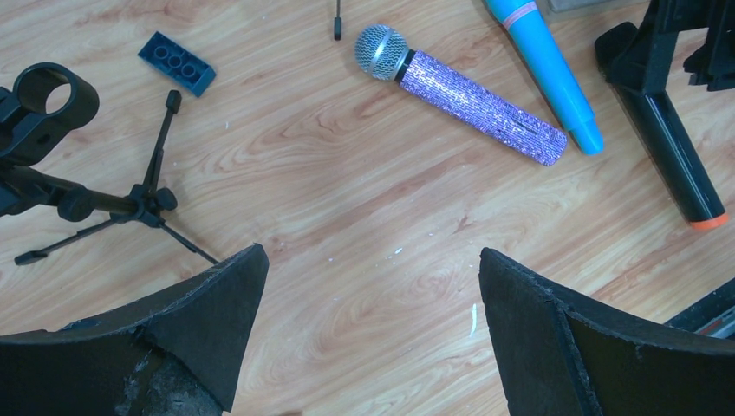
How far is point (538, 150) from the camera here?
0.386m

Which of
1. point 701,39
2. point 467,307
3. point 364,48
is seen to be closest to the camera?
point 364,48

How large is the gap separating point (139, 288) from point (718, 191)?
25.34 inches

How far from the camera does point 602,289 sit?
0.408 m

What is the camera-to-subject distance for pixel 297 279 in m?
0.377

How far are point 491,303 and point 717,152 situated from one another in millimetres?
487

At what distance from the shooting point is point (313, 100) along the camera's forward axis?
39.8 cm

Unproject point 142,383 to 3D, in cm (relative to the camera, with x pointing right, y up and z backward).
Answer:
(-4.3, -3.2, -7.0)

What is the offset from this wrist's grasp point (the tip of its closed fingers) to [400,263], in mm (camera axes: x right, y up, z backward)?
(29, -36, -240)

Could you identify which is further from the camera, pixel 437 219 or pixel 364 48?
pixel 437 219

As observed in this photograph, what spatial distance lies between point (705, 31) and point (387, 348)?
53.5cm

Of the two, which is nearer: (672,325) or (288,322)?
(288,322)

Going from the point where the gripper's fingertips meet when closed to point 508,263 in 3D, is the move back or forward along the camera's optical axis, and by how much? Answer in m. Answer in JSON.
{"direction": "back", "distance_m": 0.026}

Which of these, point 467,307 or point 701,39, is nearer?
point 467,307

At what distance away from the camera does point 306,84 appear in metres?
0.399

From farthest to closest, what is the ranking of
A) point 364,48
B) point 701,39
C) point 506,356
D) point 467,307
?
1. point 701,39
2. point 467,307
3. point 364,48
4. point 506,356

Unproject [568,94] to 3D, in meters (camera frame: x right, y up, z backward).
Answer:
(0.206, 0.124, -0.395)

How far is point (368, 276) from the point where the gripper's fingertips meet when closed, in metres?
0.240

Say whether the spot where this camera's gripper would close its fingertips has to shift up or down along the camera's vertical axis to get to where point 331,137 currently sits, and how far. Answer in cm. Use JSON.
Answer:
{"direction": "up", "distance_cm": 9.6}

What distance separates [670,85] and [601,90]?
8.9cm

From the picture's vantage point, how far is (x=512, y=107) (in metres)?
0.382

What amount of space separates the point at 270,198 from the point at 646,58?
378 millimetres

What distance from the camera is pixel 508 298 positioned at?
0.118 metres

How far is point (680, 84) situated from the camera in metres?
0.444

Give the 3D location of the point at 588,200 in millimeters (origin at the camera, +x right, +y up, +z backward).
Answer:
(240, 12, -417)

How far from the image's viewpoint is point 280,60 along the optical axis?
0.399 meters

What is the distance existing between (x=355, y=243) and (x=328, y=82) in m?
0.174
